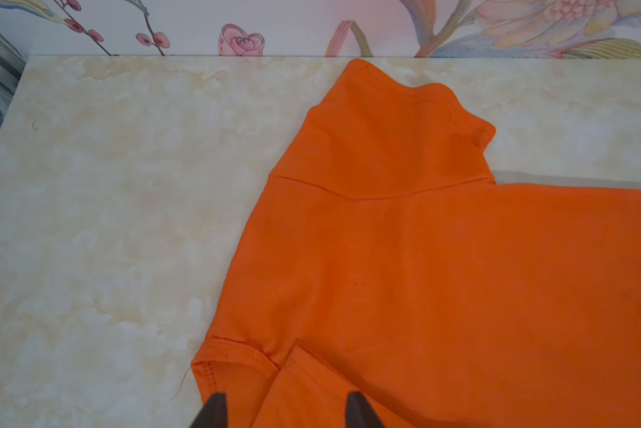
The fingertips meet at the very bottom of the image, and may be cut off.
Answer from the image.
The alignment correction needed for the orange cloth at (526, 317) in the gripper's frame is 0.164 meters right and 0.058 meters down.
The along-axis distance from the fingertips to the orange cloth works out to 0.106 meters.
